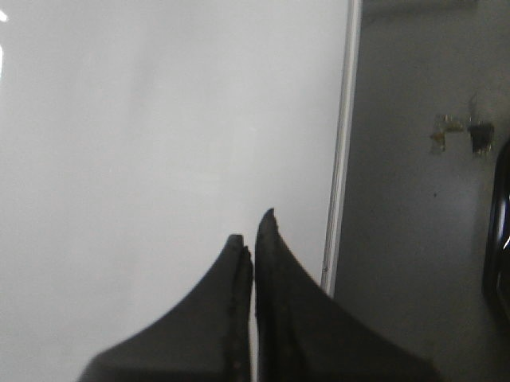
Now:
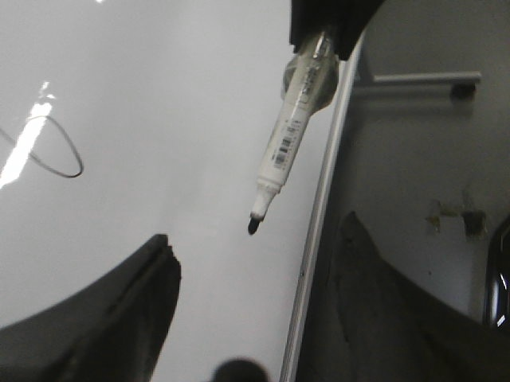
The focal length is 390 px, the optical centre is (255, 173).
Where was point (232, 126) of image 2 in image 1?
[228, 118]
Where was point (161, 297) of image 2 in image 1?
on the gripper
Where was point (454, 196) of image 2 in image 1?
[461, 110]
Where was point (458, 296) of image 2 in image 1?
[464, 213]
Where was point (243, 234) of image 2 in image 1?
hidden
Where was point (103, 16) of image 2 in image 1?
out of view
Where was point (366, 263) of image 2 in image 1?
on the gripper
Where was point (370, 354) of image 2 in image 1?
on the gripper
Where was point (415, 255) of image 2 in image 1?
[420, 175]
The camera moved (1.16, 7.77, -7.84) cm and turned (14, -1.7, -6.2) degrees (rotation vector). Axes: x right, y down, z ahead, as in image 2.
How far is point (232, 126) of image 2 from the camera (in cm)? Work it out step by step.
Same point in image 1: (228, 118)
Lens distortion: small
With the camera's turn undone = (228, 118) rotated by (-14, 1.7, 6.2) degrees = (241, 212)
Parallax in y = 212 − 126 = 86 px
Pixels from centre = 212 − 173 = 39 px
Depth = (focal length × move down − pixels from centre × move ahead) ÷ parallax = (390 × 7.77 − 39 × (-7.84)) ÷ 86 = (3030.3 − (-305.76)) ÷ 86 = 3336.06 ÷ 86 = 38.8 cm
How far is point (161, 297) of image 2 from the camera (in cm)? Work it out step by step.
Same point in image 1: it moves with the camera, so can't triangulate
Estimated depth ≈ 10.0 cm
